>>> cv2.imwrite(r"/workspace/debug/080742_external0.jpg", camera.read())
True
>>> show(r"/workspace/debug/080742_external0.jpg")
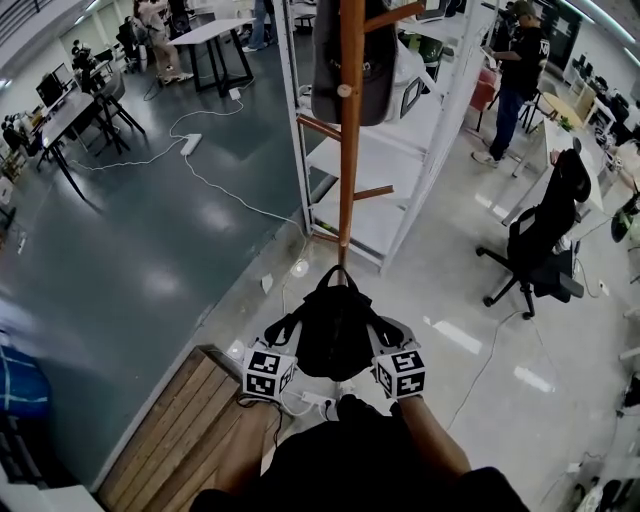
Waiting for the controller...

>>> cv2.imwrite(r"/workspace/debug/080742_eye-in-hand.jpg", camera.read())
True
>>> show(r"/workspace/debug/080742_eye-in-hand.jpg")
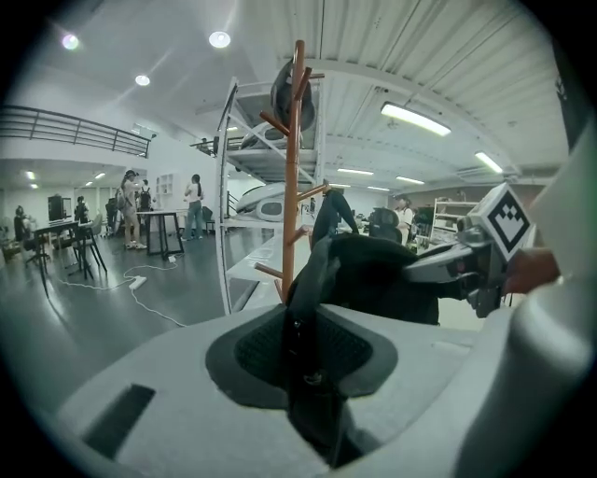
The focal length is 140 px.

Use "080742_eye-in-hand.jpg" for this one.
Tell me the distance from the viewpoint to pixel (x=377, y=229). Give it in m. 1.239
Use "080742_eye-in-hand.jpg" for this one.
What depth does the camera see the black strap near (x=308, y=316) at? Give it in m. 0.101
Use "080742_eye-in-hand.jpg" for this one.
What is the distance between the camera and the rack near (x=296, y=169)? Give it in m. 0.338
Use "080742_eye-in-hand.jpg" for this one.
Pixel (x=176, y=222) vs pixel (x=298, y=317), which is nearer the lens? pixel (x=298, y=317)
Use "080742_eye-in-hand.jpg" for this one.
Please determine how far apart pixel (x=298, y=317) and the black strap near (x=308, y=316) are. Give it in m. 0.008
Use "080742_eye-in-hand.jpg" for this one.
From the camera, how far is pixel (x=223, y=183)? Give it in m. 0.753
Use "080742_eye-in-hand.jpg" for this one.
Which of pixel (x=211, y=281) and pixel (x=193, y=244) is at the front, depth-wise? pixel (x=211, y=281)
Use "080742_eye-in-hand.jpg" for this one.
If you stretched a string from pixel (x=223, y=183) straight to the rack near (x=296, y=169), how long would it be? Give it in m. 0.622
